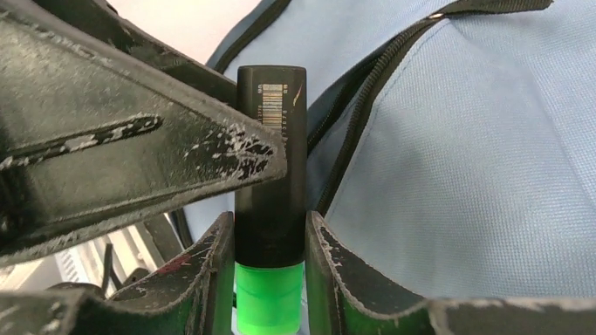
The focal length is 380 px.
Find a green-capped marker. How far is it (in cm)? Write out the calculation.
Position in the image: (270, 85)
Edges: (236, 201), (304, 202)
Span in the image = √((304 − 236)² + (202 − 201)²) = 68 px
Physical span ≈ 2.4 cm
Depth = focal length × physical span / span in the image = 380 × 2.4 / 68 = 13.4 cm
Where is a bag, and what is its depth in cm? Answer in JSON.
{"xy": [479, 182], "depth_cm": 14.7}
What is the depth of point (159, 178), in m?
0.102
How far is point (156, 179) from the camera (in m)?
0.102
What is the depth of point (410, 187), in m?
0.166
